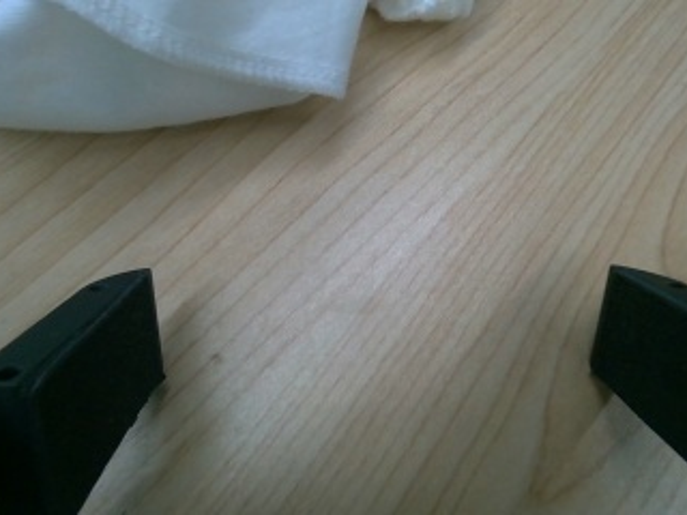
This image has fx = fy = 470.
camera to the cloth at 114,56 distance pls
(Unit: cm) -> 9.6 cm
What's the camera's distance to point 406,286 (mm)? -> 105 mm
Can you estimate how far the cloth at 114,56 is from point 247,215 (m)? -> 0.044 m
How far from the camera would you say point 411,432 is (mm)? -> 94 mm
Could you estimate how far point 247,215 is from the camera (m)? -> 0.111 m
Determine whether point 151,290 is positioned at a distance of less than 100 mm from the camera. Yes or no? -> Yes
